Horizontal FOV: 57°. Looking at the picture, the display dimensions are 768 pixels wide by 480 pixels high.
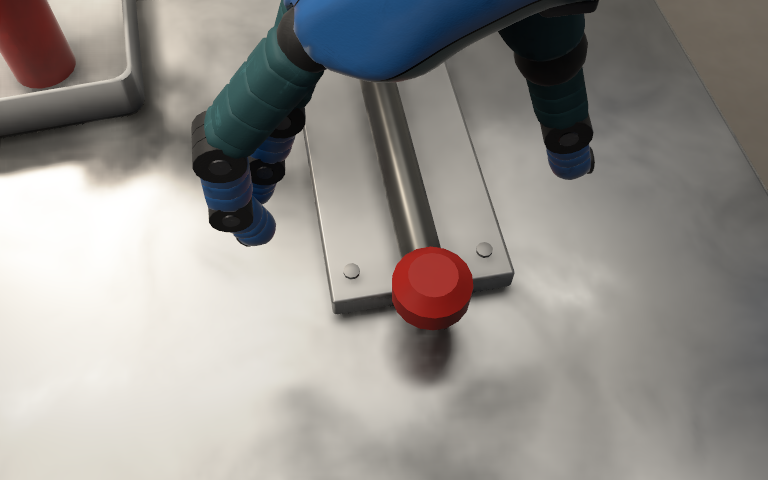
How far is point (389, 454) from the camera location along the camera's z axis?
12.08 inches

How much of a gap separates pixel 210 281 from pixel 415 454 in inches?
5.18

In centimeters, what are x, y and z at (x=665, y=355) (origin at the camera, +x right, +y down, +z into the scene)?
(13.2, 5.4, 33.1)

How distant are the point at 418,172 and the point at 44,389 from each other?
7.94 inches

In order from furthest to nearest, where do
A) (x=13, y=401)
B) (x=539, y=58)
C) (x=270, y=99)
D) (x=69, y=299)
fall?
(x=69, y=299) → (x=13, y=401) → (x=539, y=58) → (x=270, y=99)

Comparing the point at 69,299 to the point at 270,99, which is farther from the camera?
the point at 69,299

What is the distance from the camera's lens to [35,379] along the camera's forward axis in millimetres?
325

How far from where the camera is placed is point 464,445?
0.31 metres

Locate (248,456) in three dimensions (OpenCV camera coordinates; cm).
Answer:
(-5.9, 9.4, 30.6)

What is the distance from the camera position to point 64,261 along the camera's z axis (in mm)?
358

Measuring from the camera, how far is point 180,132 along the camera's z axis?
1.325ft

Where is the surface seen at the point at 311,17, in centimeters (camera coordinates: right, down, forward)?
(-1.8, -5.4, 17.1)

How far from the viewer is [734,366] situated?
32.9 centimetres

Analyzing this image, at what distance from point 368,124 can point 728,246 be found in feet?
0.66

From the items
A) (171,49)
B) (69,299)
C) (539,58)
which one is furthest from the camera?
(171,49)

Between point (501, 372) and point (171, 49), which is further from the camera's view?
point (171, 49)

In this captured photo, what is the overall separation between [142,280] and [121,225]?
0.04m

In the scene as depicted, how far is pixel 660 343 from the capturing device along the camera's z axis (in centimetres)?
33.5

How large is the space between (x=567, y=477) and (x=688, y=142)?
0.21m

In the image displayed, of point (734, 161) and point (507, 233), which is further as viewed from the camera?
point (734, 161)

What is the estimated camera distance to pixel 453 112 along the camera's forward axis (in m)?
0.40

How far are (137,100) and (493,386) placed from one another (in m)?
0.25

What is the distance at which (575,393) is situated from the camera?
0.32m
